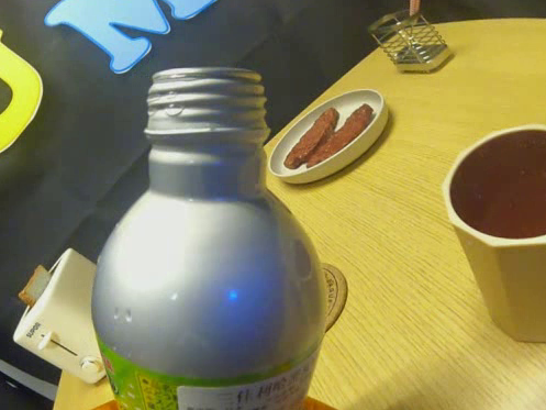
Measured from the camera, the point at [318, 9] is 30.7 in away.
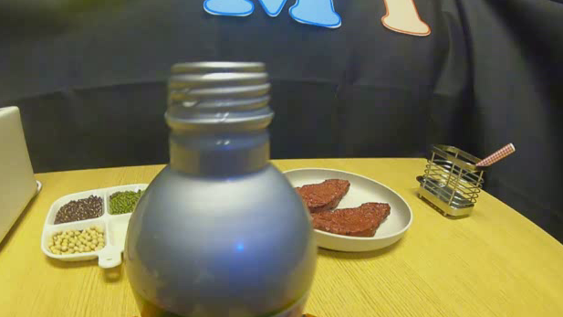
Measured from the camera, the point at [345, 120] is 29.4 in away.
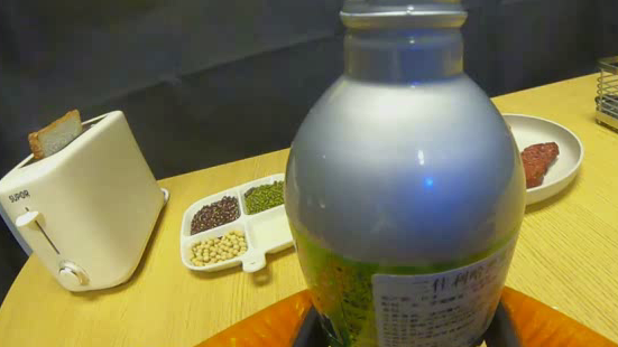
Measured from the camera, the point at [550, 255] is 9.3 in away.
